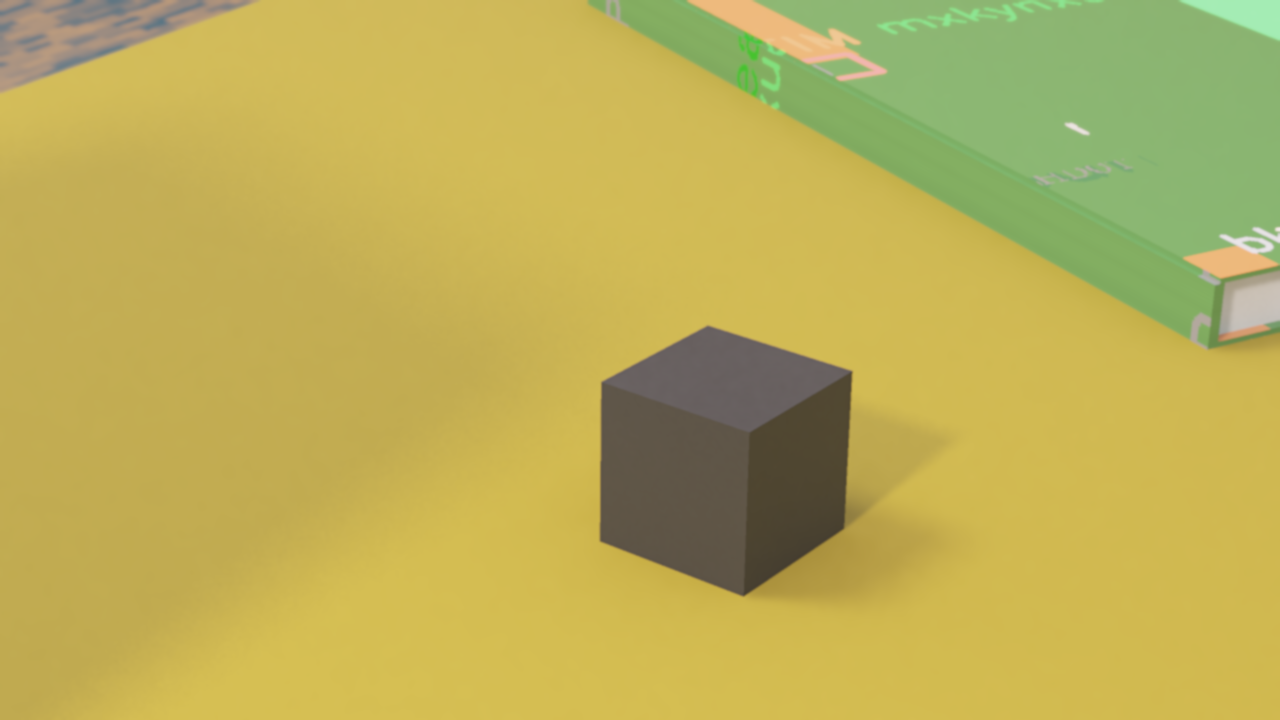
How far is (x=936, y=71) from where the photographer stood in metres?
0.476

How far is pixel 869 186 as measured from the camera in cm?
45.4

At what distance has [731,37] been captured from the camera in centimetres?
50.2

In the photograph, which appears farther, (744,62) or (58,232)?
(744,62)

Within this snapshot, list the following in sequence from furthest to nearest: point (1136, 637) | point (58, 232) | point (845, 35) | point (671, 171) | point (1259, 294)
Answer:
1. point (845, 35)
2. point (671, 171)
3. point (58, 232)
4. point (1259, 294)
5. point (1136, 637)

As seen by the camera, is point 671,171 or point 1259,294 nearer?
point 1259,294

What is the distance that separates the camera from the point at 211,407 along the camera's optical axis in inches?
14.47

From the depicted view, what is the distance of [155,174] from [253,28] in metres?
0.089

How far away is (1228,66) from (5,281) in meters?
0.230

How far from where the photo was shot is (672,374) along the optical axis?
32.5 centimetres

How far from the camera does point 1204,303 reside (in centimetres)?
38.9

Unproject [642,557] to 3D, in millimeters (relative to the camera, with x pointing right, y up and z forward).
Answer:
(0, -26, 328)

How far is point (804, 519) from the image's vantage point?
327mm

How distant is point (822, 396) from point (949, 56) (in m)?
0.178

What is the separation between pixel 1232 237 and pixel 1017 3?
12.9 cm

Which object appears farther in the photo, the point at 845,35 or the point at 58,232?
the point at 845,35

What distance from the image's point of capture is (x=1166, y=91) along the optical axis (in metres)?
0.468

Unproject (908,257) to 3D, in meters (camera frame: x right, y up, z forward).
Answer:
(0.045, 0.017, 0.423)

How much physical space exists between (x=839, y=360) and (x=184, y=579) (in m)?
0.112

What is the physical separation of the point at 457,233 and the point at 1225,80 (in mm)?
150

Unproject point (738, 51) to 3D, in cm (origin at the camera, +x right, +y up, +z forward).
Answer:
(1.9, 6.1, 50.0)

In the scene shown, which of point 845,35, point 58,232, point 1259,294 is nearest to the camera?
point 1259,294

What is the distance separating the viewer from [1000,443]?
36.0cm
